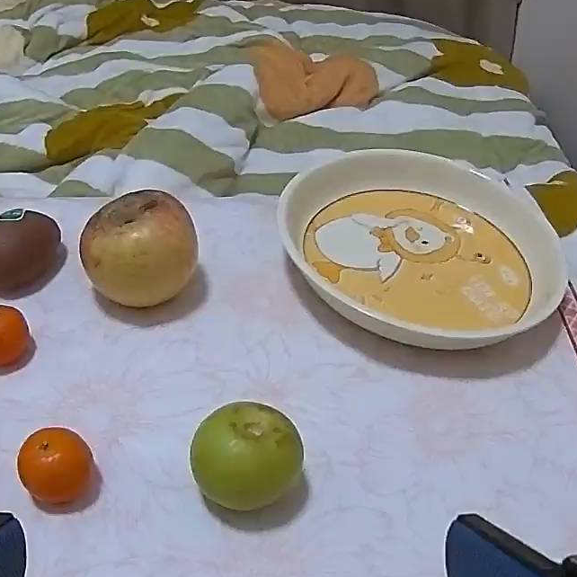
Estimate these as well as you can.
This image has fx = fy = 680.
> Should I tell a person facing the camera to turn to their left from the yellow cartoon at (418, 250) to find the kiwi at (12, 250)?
No
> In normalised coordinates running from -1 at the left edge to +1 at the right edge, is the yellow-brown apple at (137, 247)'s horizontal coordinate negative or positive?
Negative
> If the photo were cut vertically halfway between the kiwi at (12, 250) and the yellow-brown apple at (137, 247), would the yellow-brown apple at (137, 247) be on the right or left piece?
Right
